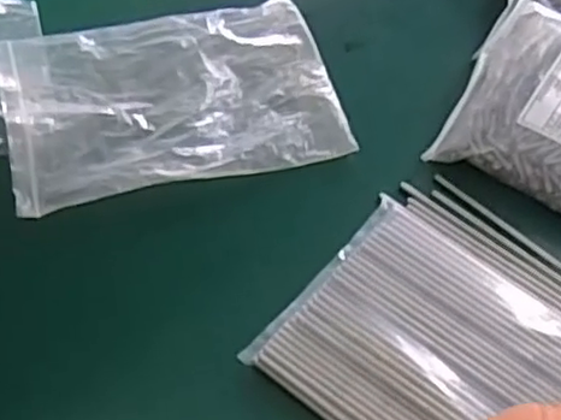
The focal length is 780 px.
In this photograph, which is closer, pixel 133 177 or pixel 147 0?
pixel 133 177

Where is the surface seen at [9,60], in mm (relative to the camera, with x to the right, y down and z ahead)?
(-246, -135, 695)

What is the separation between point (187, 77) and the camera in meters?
0.711

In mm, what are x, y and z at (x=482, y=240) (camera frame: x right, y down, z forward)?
(162, 25, 641)

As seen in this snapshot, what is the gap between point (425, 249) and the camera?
0.626m

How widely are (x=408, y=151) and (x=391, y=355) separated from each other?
197 mm

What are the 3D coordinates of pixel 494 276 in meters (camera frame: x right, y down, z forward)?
(0.165, 0.052, 0.617)

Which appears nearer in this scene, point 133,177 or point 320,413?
point 320,413

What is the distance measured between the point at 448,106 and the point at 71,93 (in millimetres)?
334

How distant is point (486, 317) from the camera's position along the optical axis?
0.592 m

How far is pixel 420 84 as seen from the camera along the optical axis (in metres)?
0.722

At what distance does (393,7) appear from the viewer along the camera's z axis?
0.781 m

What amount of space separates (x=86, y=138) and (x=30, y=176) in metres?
0.058

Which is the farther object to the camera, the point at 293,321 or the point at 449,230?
the point at 449,230

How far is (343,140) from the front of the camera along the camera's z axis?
26.96 inches

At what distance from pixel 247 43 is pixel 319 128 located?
0.111m

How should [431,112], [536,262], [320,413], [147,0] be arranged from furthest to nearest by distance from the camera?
[147,0] → [431,112] → [536,262] → [320,413]

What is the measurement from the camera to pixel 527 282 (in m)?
0.619

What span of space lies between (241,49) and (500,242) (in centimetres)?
28.7

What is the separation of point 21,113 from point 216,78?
175mm

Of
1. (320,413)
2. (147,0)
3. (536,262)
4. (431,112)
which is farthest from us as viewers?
(147,0)

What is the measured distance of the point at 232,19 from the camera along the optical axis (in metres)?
0.746

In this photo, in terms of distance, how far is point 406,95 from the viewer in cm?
71.6
